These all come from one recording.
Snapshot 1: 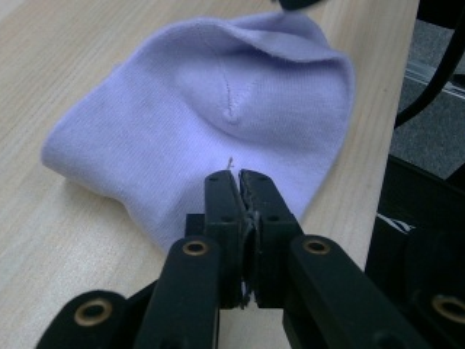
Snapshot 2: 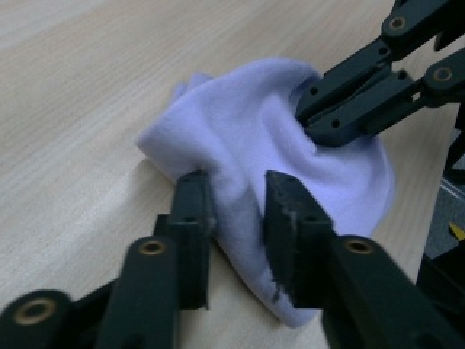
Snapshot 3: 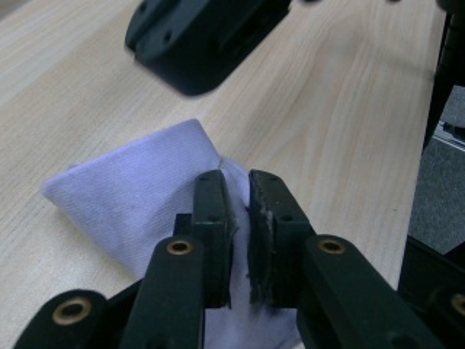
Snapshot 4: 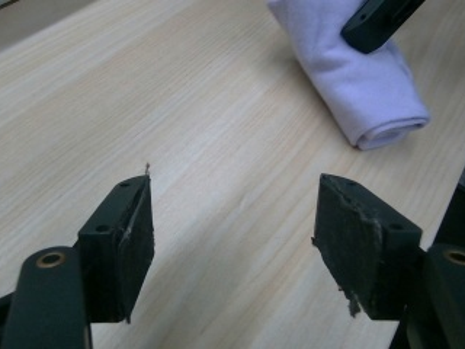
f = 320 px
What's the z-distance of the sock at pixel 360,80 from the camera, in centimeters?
The depth is 16.4 cm.
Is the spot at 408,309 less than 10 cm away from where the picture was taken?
yes
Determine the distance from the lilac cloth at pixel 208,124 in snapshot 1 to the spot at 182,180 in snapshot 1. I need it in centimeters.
About 2.6 cm, straight-line.
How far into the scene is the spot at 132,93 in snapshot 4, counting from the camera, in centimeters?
16.6 cm, roughly.
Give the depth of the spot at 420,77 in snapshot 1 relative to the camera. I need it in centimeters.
113.6 cm from the camera.
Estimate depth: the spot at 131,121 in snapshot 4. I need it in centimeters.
Somewhere near 15.7 cm.
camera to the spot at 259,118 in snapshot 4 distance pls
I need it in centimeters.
17.3 cm from the camera.
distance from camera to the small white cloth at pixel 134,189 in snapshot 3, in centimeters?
8.5 cm from the camera.
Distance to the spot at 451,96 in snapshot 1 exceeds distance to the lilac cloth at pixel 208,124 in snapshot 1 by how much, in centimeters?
The gap is 100.4 cm.
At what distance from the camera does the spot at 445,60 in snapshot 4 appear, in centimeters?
The camera is 22.7 cm from the spot at 445,60 in snapshot 4.
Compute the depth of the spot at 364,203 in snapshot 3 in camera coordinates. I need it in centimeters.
The spot at 364,203 in snapshot 3 sits about 15.6 cm away.
